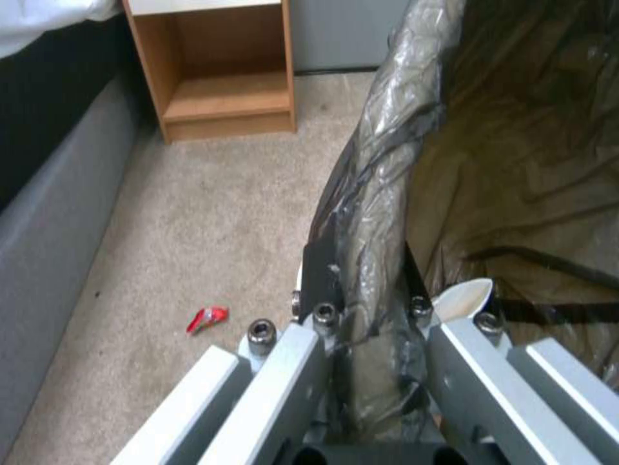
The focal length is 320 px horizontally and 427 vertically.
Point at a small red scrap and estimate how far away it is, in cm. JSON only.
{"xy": [207, 318], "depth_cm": 59.2}
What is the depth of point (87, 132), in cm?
67.2
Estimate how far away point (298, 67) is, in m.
1.173
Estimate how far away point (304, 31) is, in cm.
110.6
